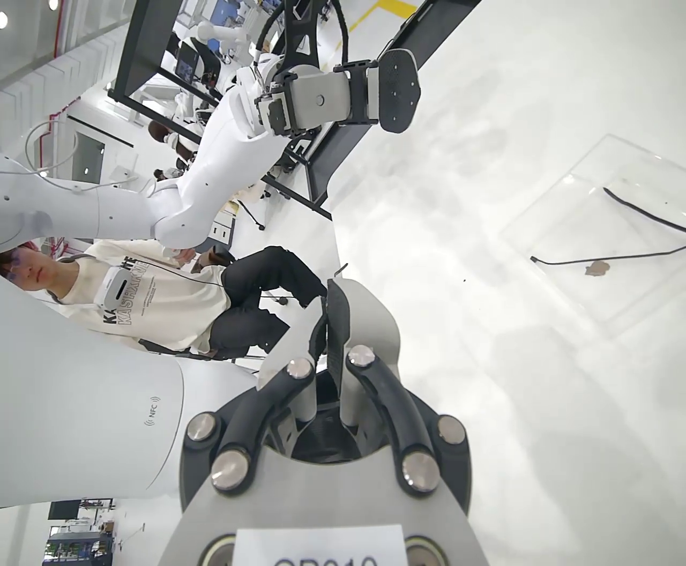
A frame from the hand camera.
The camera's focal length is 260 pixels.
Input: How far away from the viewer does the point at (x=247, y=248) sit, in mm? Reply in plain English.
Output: In camera coordinates, the point at (x=247, y=248) has a depth of 2344 mm.
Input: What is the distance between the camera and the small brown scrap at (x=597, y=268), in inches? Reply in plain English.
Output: The distance from the camera to the small brown scrap at (x=597, y=268) is 6.7 in.
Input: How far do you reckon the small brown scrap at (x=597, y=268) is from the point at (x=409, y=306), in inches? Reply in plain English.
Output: The small brown scrap at (x=597, y=268) and the point at (x=409, y=306) sit about 6.4 in from each other.
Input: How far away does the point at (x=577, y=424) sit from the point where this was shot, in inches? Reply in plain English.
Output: From where the picture was taken, the point at (x=577, y=424) is about 6.1 in away.
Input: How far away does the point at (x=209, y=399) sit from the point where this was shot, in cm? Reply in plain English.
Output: Measured from the camera, the point at (x=209, y=399) is 40.0 cm away.
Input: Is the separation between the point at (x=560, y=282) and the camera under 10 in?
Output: yes
